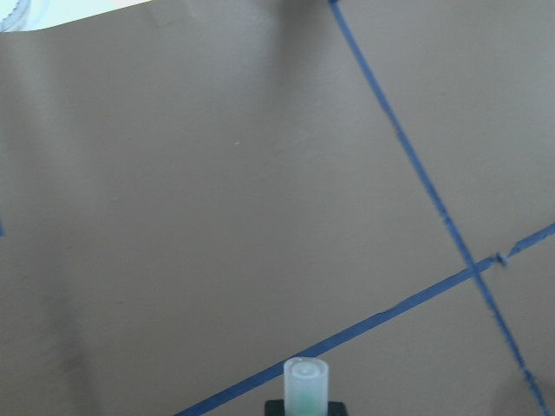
Estimate how far from the lens the spot at (411, 125) is. approx. 17.5 in
Judging from the image, how far is the spot at (367, 330) from the spot at (411, 125)? approx. 8.9 in
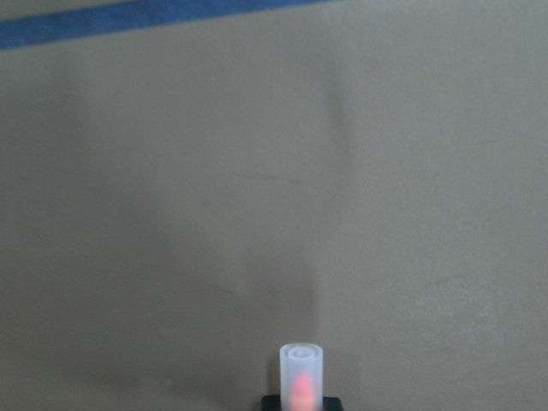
Estimate how far from the lens the spot at (65, 264) is. approx. 5.9 in
Judging from the image, how far is the spot at (234, 278) from the spot at (370, 314)? approx. 2.2 in
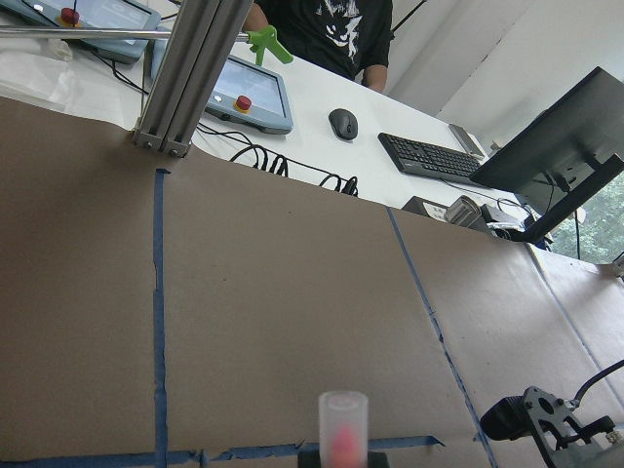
Estimate how far from the lens the spot at (478, 192) is. approx. 52.9 in
Judging from the image, how far is the spot at (270, 120) from the spot at (478, 192)? approx. 28.1 in
